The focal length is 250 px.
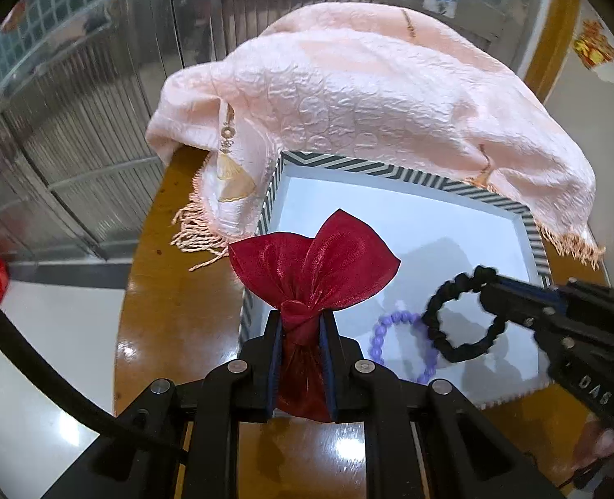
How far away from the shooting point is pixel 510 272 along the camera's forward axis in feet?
0.76

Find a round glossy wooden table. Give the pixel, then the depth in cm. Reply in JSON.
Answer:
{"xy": [178, 306], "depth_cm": 20.1}

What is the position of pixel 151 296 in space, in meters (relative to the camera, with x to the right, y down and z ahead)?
(-0.146, 0.044, 0.202)

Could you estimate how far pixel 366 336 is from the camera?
194 mm

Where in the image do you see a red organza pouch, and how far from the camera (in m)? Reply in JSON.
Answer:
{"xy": [314, 265], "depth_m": 0.127}

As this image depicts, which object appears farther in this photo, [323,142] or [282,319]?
[323,142]

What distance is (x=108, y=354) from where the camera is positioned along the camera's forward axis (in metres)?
0.84

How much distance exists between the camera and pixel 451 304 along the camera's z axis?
21.0 centimetres

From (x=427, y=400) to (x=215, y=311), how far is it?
0.594ft

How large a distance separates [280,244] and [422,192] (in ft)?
0.68

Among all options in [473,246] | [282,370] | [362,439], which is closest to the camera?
[282,370]

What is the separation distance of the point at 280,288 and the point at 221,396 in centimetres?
6.5

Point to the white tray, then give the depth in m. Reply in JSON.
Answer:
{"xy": [405, 175], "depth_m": 0.245}

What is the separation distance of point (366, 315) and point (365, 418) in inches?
5.57

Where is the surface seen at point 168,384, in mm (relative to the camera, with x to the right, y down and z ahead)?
(-44, 43, 64)

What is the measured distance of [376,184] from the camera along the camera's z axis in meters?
0.26

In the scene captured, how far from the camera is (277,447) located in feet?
0.49

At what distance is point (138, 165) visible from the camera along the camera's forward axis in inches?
24.33

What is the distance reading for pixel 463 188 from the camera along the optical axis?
245 millimetres

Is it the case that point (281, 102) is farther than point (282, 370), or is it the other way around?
point (281, 102)

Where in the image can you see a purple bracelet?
(387, 322)

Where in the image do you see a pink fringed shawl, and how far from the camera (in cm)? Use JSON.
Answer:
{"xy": [364, 100], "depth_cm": 20.9}
